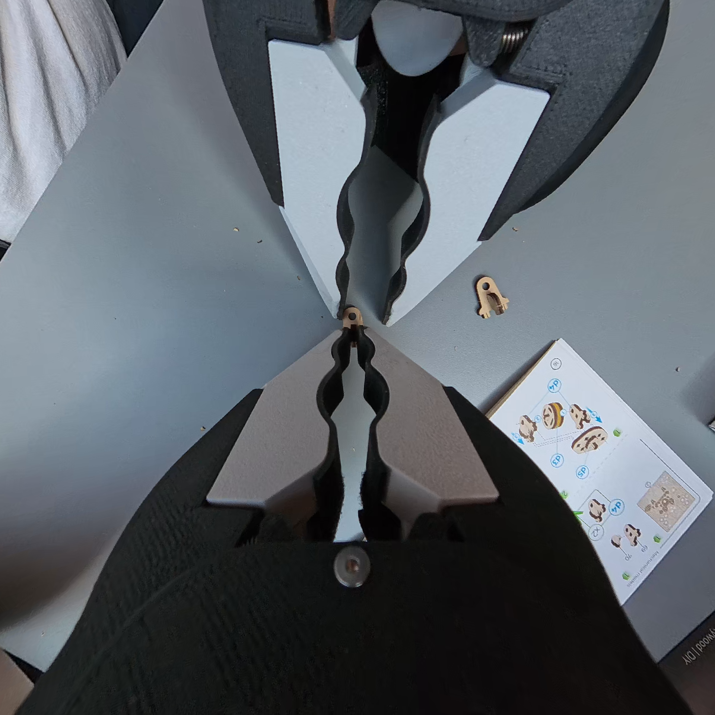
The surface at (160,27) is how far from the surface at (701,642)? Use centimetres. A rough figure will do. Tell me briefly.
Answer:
~46 centimetres
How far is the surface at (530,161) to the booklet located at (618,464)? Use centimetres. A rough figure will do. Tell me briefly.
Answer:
roughly 18 centimetres
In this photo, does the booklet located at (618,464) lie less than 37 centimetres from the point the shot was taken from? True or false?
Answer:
True
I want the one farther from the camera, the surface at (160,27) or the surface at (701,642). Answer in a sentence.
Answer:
The farther one is the surface at (701,642).
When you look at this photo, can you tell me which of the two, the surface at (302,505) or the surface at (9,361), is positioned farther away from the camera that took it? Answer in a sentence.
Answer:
The more distant is the surface at (9,361).
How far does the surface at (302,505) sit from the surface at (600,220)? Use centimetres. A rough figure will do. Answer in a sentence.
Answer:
That's roughly 19 centimetres.
